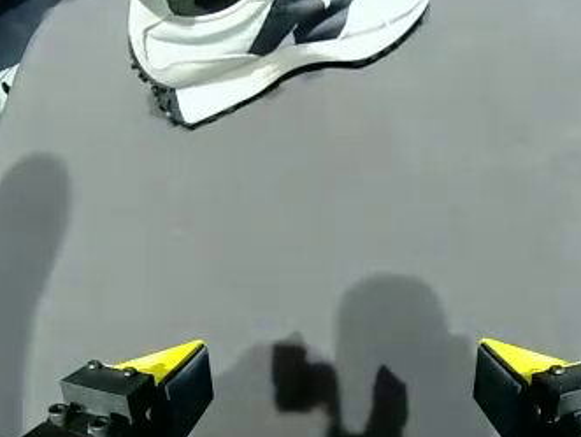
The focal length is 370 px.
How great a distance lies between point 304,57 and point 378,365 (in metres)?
0.244

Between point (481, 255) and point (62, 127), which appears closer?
point (481, 255)

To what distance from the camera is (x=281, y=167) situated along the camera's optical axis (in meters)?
0.279

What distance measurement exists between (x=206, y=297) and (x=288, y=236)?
0.072 metres

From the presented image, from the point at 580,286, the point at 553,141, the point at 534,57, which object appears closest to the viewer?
the point at 580,286

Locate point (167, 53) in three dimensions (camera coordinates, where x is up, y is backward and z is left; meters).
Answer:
(0.124, -0.254, 0.097)

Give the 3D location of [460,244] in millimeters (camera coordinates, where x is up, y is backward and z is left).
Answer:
(-19, -245, -121)

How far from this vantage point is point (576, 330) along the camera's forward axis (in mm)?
211

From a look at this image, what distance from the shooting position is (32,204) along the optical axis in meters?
0.292

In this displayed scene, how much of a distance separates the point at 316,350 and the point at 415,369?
0.066 meters

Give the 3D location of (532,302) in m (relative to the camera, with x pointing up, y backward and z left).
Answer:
(-0.063, -0.224, -0.174)

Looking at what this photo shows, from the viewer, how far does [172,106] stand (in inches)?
11.37

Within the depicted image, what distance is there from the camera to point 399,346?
0.226m

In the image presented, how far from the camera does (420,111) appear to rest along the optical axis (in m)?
0.287

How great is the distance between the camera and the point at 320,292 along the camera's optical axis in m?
0.244

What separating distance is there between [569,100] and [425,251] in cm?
23.3

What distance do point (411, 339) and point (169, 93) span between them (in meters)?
0.261

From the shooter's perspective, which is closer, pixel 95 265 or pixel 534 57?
pixel 95 265

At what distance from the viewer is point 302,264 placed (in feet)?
0.828

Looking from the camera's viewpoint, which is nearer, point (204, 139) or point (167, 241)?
point (167, 241)

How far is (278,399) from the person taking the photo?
0.222 meters

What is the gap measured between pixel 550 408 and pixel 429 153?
0.239m

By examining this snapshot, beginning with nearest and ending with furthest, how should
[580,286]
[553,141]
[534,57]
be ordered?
1. [580,286]
2. [553,141]
3. [534,57]
